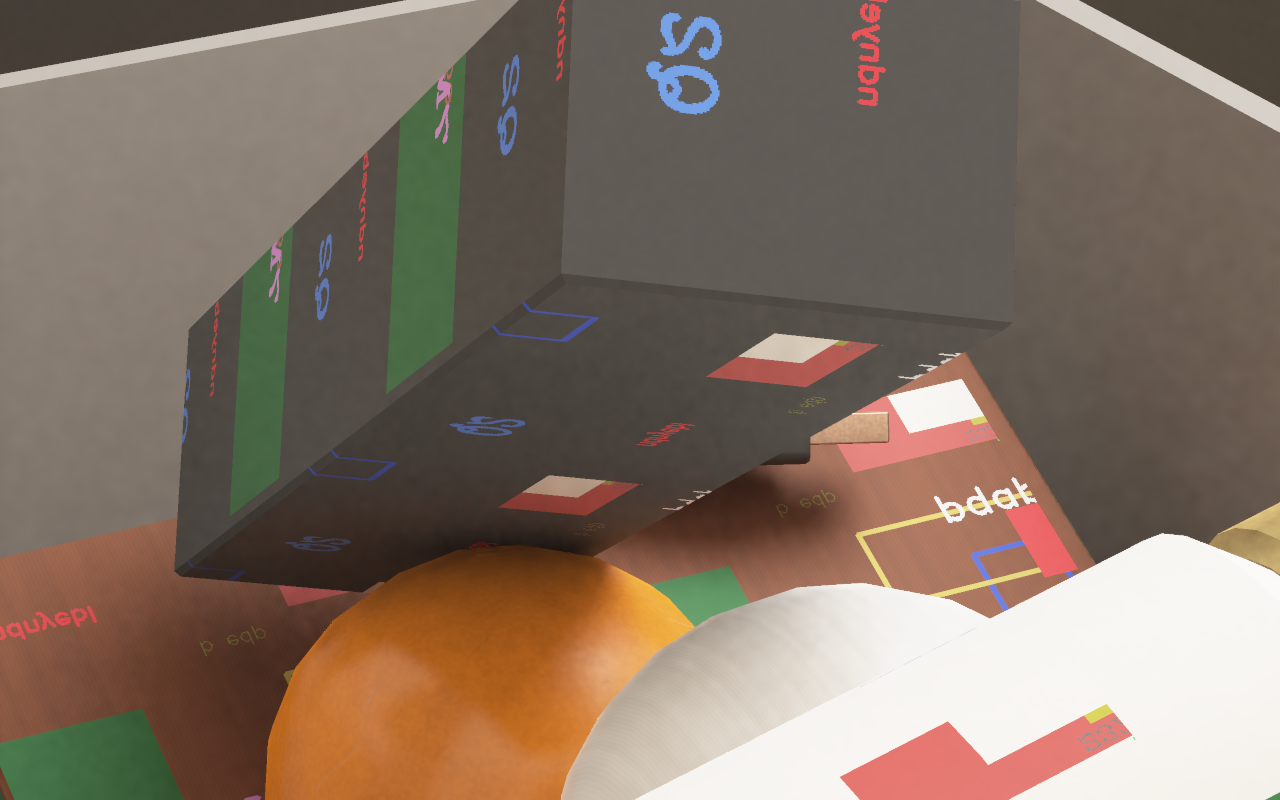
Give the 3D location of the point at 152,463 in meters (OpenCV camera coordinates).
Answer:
(-0.077, 0.010, 0.739)

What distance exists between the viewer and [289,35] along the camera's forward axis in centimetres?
72.3

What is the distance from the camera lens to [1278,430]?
2.263 feet

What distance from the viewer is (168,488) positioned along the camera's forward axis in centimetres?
74.2

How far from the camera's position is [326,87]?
729 mm

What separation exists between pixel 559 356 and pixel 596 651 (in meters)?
0.091

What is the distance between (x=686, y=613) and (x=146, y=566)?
3.05 inches

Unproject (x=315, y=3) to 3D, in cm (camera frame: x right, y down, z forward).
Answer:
(-6.1, -7.4, 87.5)

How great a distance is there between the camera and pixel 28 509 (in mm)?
732

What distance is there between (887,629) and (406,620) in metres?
0.101

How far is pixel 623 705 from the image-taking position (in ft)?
1.657

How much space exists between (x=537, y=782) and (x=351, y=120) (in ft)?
0.629

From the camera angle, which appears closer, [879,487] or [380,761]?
[380,761]

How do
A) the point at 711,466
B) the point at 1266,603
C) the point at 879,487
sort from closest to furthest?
the point at 1266,603 < the point at 711,466 < the point at 879,487

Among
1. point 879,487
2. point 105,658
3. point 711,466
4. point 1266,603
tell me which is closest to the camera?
point 1266,603

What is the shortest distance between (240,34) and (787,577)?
0.126 meters

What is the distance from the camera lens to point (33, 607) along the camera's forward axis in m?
0.650

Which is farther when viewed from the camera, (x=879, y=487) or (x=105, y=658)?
(x=879, y=487)

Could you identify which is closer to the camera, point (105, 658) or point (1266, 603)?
point (1266, 603)

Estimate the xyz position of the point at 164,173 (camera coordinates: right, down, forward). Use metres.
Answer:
(-0.073, -0.035, 0.722)

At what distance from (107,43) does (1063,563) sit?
25.6 cm

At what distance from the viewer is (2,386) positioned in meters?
0.722

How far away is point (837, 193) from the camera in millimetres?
469
